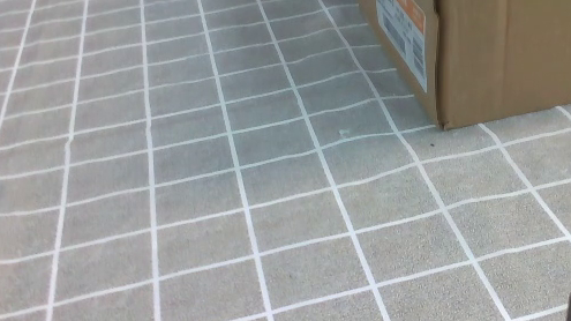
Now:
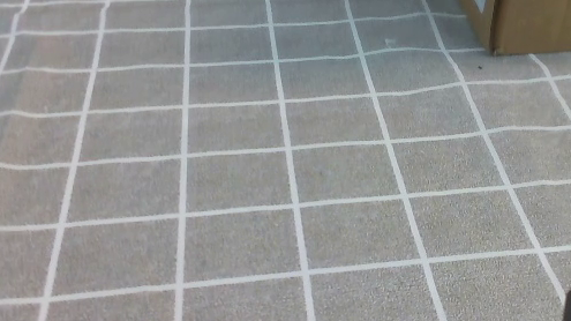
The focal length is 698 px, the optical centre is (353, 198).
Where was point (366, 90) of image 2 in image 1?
[326, 184]
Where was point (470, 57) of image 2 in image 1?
[421, 135]
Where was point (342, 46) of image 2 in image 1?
[299, 144]
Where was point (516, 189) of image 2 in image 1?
[480, 262]
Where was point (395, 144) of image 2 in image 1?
[359, 235]
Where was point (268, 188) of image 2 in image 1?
[240, 299]
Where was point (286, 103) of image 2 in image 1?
[251, 209]
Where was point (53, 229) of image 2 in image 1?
out of view
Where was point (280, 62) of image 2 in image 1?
[242, 169]
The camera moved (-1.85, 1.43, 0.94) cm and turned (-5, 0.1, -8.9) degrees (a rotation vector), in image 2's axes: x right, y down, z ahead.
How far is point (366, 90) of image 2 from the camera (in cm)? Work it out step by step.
In image 1: (326, 184)
Lens distortion: small
Without the rotation = (326, 184) rotated by (5, -0.1, 8.9) degrees = (332, 119)
Parallax in x = 332 - 366 = -34 px
Pixels from centre = 332 - 353 = -21 px
Depth = (focal length × move right - pixels from centre × move ahead) / parallax = (698 × (-1.85) - (-21) × 0.94) / (-34) = (-1291.3 - (-19.74)) / (-34) = -1271.56 / (-34) = 37.4 cm
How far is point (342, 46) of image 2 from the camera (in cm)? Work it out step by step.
In image 1: (299, 144)
Lens distortion: small
Without the rotation = (299, 144) rotated by (5, -0.1, 8.9) degrees = (311, 74)
Parallax in x = 311 - 342 = -31 px
Pixels from centre = 311 - 353 = -42 px
Depth = (focal length × move right - pixels from centre × move ahead) / parallax = (698 × (-1.85) - (-42) × 0.94) / (-31) = (-1291.3 - (-39.48)) / (-31) = -1251.82 / (-31) = 40.4 cm
